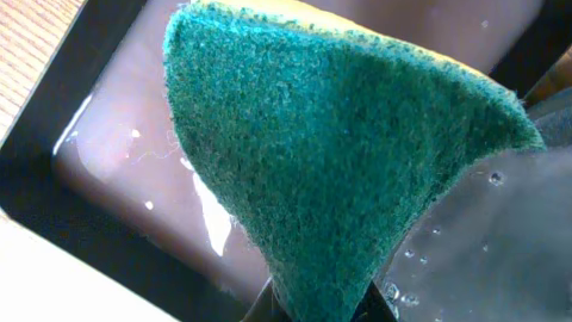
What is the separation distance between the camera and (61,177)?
23.9 centimetres

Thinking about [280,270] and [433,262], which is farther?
[433,262]

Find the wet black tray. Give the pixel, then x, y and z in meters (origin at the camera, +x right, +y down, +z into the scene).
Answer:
[114,155], at (-0.099, -0.003, 0.235)

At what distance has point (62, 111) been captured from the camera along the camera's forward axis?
8.53 inches

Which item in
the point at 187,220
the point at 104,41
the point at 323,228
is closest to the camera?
the point at 323,228

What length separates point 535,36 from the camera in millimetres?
190

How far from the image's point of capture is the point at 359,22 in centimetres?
20.4

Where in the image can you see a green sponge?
(341, 144)

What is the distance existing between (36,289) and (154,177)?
11.7cm

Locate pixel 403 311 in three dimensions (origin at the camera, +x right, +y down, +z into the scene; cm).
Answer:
(7.6, 9.7, 24.6)

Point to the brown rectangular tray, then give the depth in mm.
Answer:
(54, 155), 235 mm

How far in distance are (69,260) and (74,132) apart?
8.6 centimetres

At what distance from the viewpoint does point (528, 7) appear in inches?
7.64

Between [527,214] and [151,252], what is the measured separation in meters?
0.23

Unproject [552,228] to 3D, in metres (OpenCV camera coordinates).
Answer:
(0.165, 0.042, 0.226)

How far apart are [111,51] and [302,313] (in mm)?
194

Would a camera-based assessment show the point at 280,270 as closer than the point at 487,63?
Yes

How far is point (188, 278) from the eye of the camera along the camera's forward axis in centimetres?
24.5

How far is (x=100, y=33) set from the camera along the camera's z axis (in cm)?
19.6

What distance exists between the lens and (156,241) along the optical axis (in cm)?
24.9
